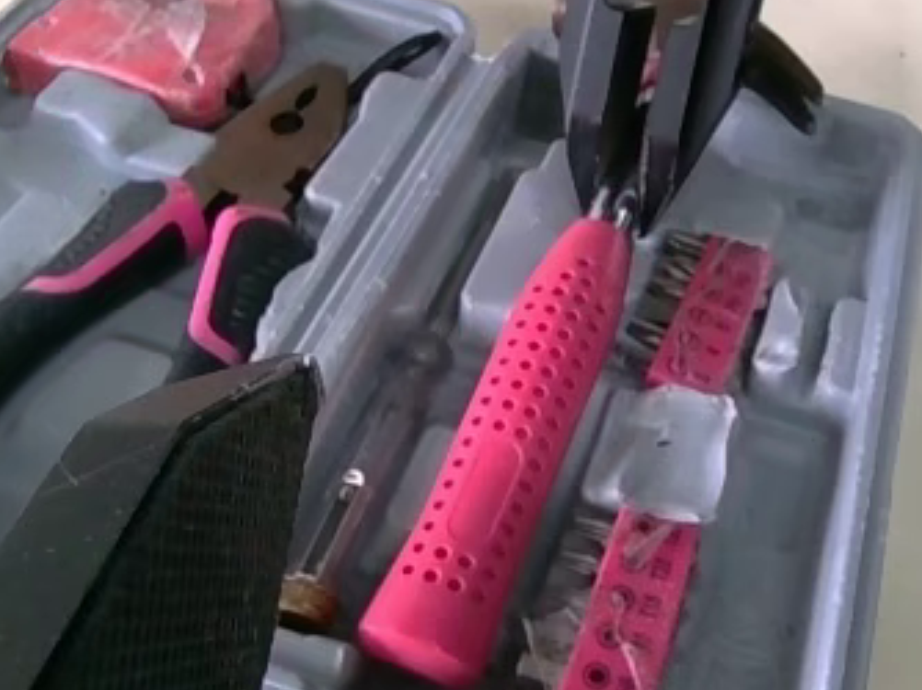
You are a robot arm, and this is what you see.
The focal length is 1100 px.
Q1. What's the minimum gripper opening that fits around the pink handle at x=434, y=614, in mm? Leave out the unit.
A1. 21

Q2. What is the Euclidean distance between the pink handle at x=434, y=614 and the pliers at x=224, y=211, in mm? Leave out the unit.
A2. 105

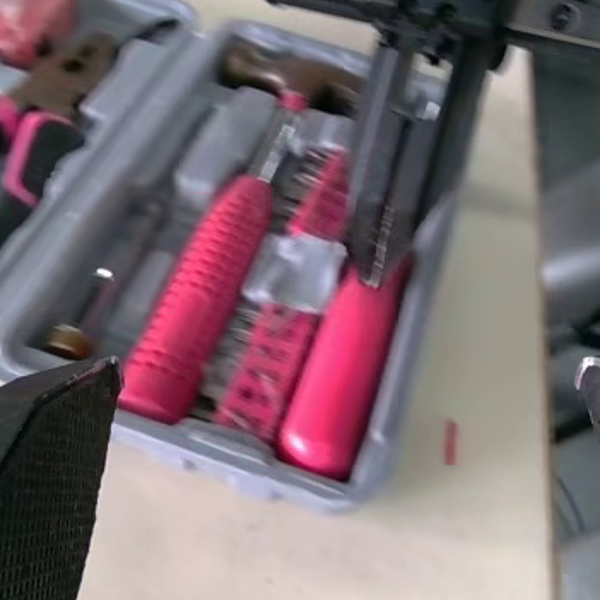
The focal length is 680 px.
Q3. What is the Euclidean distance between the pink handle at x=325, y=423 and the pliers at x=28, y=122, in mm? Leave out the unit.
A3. 146

